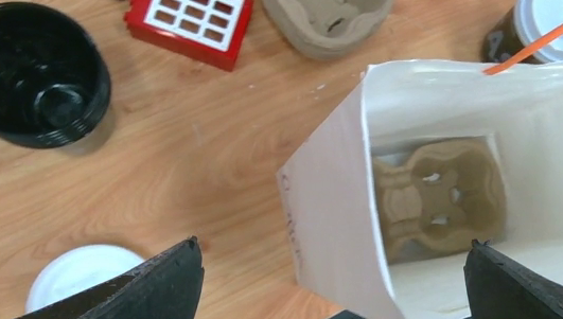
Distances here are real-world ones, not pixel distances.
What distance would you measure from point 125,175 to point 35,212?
0.255 ft

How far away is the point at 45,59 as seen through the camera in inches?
14.69

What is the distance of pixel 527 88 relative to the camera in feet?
0.930

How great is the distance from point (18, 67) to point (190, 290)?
301mm

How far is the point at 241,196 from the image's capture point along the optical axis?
17.33 inches

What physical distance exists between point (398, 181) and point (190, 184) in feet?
0.637

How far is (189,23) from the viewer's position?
431 mm

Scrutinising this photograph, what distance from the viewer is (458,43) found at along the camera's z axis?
0.510 metres

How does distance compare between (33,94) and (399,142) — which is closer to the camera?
(33,94)

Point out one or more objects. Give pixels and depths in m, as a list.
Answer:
- bag [559,180]: 0.351 m
- pulp tray [439,199]: 0.466 m
- black cup [25,74]: 0.373 m

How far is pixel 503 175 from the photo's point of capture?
1.407 feet

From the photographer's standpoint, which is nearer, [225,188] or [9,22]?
[9,22]

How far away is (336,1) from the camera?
0.456m

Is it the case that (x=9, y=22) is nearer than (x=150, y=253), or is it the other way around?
(x=9, y=22)

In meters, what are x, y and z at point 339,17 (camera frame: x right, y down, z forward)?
(0.058, -0.137, 0.452)

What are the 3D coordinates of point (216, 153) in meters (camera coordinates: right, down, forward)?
(-0.059, -0.005, 0.444)

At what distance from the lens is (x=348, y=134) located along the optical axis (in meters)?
0.209

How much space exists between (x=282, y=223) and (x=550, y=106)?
256 mm
